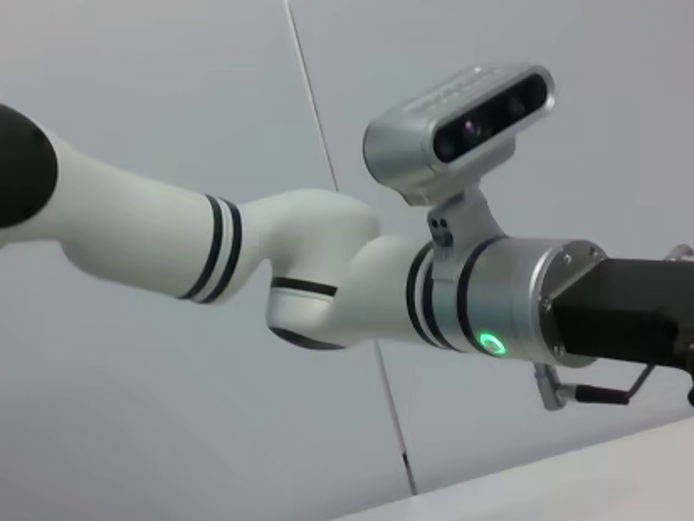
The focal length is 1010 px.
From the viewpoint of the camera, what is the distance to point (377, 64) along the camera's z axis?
0.843m

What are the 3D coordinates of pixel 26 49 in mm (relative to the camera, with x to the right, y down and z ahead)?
(-260, -171, 819)

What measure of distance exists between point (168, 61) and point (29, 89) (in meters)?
0.115

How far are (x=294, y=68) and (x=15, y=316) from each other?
307 mm

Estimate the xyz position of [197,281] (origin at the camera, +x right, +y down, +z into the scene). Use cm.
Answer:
(-7.6, 1.1, 51.8)

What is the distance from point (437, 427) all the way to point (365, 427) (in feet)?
0.201

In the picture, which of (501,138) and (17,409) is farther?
(17,409)

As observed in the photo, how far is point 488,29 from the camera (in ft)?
2.784

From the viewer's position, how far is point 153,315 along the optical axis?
84.1 cm

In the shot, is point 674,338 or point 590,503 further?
point 590,503

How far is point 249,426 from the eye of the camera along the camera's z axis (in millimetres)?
854

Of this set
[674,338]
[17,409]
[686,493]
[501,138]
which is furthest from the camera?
[17,409]

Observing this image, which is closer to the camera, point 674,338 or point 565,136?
point 674,338

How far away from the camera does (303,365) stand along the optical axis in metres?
0.855

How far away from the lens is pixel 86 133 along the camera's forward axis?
82.8 centimetres

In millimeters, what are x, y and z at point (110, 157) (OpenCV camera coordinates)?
(-195, -85, 831)

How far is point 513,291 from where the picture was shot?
46.2 cm

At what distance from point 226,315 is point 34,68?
255 mm

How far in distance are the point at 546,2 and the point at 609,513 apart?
16.26 inches

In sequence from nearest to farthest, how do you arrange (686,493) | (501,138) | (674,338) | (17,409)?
1. (674,338)
2. (501,138)
3. (686,493)
4. (17,409)

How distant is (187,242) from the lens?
1.660 ft

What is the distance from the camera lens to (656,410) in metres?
0.880

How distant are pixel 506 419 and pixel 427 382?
74 millimetres
